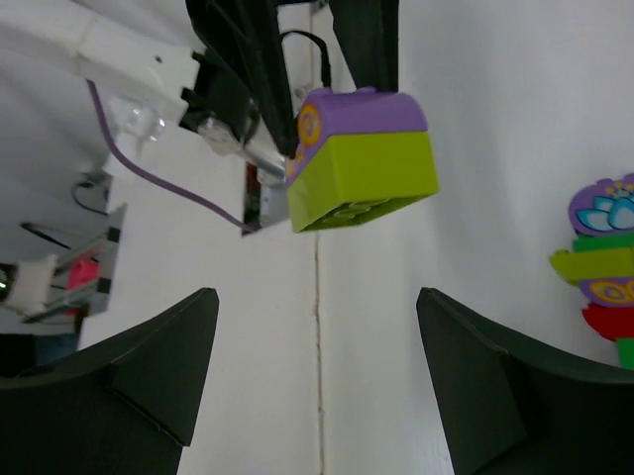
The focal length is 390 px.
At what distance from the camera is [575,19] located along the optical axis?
34.2 centimetres

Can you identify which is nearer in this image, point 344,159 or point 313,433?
point 344,159

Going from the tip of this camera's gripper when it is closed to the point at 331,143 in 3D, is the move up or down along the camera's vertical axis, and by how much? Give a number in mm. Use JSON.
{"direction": "up", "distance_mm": 49}

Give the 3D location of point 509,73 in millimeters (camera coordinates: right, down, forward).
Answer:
(176, -160, 366)

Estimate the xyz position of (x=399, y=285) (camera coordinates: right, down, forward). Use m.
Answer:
(0.072, 0.041, 0.374)

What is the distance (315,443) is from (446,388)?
0.30m

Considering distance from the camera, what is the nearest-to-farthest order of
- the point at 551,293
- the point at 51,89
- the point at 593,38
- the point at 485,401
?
the point at 485,401 < the point at 551,293 < the point at 593,38 < the point at 51,89

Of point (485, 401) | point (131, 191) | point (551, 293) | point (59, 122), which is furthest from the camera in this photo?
point (59, 122)

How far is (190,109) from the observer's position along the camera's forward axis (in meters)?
0.40

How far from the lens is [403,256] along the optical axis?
0.38m

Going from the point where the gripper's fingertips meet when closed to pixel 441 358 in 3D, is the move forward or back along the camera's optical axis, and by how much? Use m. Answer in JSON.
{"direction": "back", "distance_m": 0.025}

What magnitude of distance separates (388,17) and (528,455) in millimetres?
131

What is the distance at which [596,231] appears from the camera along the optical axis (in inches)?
10.22

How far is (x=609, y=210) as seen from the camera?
0.848 ft

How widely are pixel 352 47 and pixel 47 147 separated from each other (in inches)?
49.62

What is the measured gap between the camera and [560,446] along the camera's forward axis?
64 mm

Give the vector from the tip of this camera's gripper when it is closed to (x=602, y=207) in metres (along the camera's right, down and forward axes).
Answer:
(0.192, -0.045, 0.113)

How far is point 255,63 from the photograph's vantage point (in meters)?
0.13

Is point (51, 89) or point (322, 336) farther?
point (51, 89)

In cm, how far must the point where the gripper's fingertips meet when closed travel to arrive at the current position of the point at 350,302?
25.9

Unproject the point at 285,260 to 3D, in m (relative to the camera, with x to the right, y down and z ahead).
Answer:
(-0.047, 0.022, 0.473)

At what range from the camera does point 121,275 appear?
29.06 inches

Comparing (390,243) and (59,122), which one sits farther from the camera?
(59,122)

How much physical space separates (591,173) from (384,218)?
0.18 meters

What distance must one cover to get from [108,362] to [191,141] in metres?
0.70

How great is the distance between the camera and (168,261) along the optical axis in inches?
25.32

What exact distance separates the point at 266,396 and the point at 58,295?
0.71 metres
